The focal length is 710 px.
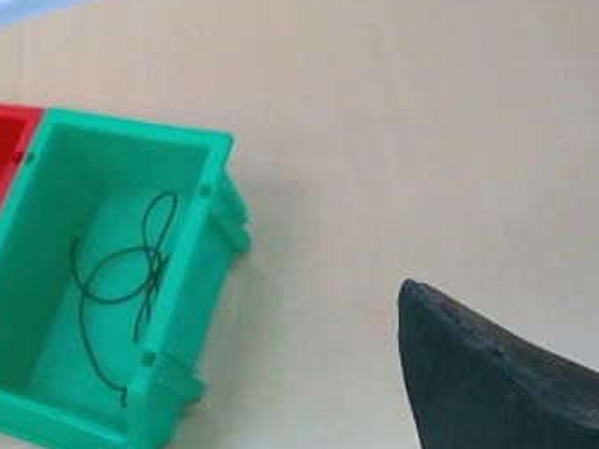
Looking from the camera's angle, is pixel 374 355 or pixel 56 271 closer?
pixel 374 355

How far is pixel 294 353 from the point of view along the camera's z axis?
39.7cm

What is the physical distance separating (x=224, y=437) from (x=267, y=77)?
0.237 meters

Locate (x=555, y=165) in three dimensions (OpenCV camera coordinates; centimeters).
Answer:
(14.2, -3.3, 41.5)

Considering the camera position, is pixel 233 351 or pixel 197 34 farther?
pixel 197 34

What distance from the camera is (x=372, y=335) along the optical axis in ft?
1.290

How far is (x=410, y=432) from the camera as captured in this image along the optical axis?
0.369 m

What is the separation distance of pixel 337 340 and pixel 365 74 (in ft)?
0.582

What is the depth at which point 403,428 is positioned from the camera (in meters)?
0.370

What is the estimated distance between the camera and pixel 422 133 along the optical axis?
439mm

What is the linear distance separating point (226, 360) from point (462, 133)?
194mm

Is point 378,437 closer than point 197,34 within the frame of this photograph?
Yes

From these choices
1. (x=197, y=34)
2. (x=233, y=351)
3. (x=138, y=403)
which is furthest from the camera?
(x=197, y=34)

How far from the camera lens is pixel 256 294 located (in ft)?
1.364

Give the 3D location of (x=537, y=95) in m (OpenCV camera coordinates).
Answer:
(0.140, -0.077, 0.436)

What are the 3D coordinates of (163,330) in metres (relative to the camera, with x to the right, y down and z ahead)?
(-0.065, 0.050, 0.331)

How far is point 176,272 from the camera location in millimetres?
342

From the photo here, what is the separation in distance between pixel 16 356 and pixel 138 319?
0.246ft

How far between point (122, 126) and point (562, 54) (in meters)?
0.267

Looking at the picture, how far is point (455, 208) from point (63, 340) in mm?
246

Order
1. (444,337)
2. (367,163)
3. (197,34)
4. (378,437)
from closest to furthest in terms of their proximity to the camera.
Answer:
(444,337), (378,437), (367,163), (197,34)

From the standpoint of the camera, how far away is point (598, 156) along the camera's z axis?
0.412 metres

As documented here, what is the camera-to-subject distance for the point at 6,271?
37.6cm
